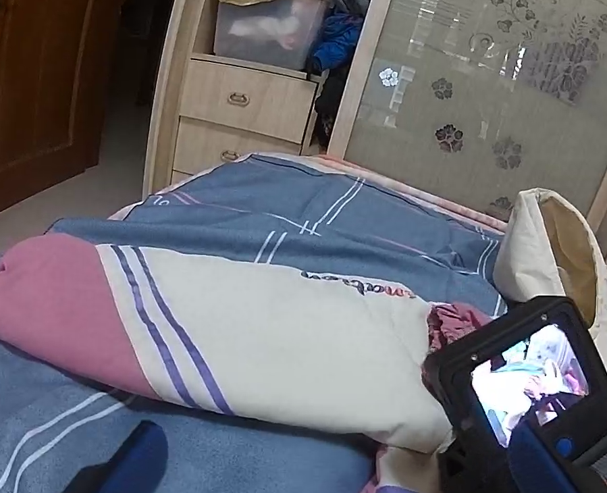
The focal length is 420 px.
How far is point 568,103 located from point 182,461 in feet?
3.895

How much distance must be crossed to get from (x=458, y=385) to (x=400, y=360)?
13.6 cm

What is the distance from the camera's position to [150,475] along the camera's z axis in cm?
9.4

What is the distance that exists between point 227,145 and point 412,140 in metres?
0.571

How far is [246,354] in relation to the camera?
0.288 m

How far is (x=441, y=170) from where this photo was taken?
43.47 inches

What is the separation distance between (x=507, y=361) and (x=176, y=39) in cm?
127.3

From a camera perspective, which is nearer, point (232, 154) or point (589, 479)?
point (589, 479)

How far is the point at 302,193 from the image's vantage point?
76.3 cm

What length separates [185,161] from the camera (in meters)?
1.351

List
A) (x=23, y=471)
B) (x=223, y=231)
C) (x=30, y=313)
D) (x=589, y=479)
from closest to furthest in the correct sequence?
1. (x=589, y=479)
2. (x=23, y=471)
3. (x=30, y=313)
4. (x=223, y=231)

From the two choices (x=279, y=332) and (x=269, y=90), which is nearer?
(x=279, y=332)

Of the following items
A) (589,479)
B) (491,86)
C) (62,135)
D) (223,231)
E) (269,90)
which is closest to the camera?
(589,479)

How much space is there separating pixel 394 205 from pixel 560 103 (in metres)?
0.611

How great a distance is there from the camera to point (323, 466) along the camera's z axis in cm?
24.2

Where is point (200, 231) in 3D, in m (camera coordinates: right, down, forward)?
(-0.124, -0.020, 0.491)

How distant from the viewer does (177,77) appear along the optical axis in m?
1.209

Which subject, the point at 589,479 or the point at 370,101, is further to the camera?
the point at 370,101

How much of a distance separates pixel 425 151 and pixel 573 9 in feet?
2.041

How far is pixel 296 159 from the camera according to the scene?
3.443 ft

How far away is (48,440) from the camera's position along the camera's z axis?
0.205 m

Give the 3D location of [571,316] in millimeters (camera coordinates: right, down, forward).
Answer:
(138, 32, 180)

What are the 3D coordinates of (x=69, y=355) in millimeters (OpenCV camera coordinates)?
(-174, 74, 265)
